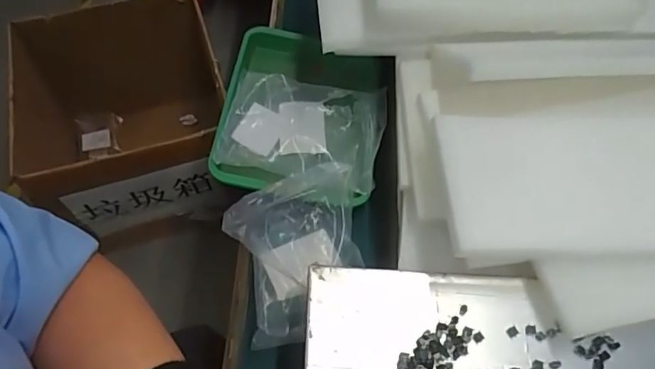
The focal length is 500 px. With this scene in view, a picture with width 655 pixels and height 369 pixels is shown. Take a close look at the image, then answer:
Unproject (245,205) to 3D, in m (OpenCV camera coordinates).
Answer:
(-0.081, 0.020, 0.494)

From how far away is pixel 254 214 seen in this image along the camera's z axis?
49.4 cm

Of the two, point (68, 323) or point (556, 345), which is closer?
point (68, 323)

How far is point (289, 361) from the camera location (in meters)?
0.453

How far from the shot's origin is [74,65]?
1.265m

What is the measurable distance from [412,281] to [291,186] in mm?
158

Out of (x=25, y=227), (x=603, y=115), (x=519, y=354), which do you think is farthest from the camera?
(x=603, y=115)

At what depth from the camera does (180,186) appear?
1.062 m

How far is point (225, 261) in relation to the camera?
133.2 centimetres

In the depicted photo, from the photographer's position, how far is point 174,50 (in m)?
1.274

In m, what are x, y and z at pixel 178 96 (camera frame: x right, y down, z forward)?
(-0.412, -0.242, 1.369)

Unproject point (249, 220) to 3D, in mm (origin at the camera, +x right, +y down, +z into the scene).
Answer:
(-78, 35, 495)

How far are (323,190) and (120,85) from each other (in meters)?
1.037

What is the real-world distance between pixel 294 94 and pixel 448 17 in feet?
0.636

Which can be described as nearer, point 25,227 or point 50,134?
point 25,227

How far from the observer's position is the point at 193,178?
105.0 cm

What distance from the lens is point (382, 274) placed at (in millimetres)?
405

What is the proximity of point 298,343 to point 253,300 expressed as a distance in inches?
2.24

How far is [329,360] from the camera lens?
371mm

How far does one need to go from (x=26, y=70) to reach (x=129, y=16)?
1.042 feet

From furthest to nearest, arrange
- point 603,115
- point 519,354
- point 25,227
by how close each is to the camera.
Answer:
point 603,115 → point 519,354 → point 25,227

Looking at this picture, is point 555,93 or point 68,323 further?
point 555,93

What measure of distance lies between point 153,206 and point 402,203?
78.8 centimetres
